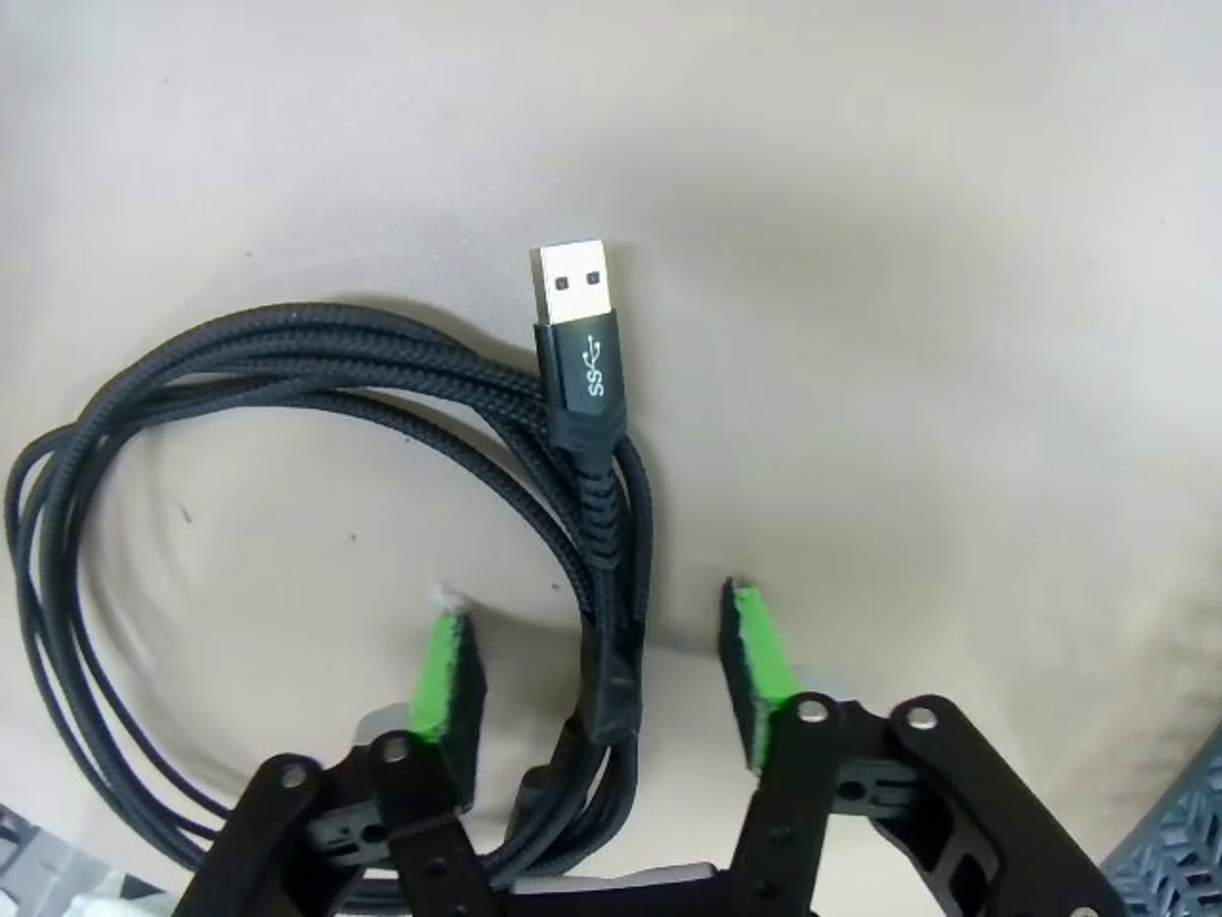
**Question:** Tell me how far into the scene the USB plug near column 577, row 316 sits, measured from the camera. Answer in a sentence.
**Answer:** From the lens, the USB plug near column 577, row 316 is about 0.11 m away.

